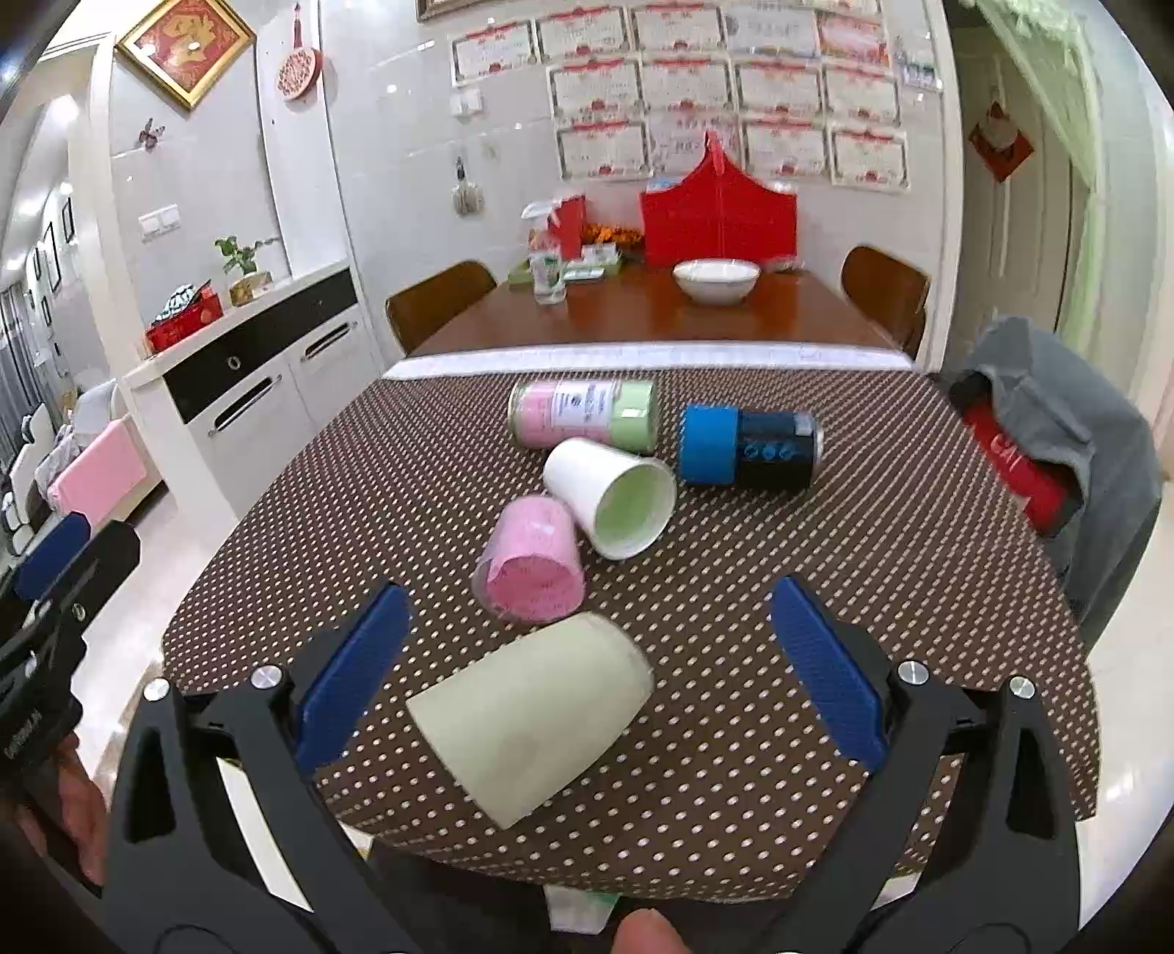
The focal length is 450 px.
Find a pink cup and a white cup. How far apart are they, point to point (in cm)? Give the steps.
Pink cup: pixel (527, 574), depth ≈ 27.1 cm
White cup: pixel (642, 505), depth ≈ 34.2 cm
Difference in the image plane ≈ 8.6 cm
Depth difference = 34.2 - 27.1 = 7.1 cm
Distance = √(difference in the image plane² + depth difference²) = √(8.6² + 7.1²) = 11.2 cm
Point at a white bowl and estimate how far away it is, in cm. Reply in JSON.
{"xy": [706, 279], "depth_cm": 76.6}
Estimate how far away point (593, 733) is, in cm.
17.8
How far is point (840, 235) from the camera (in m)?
1.127
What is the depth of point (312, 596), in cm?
31.8
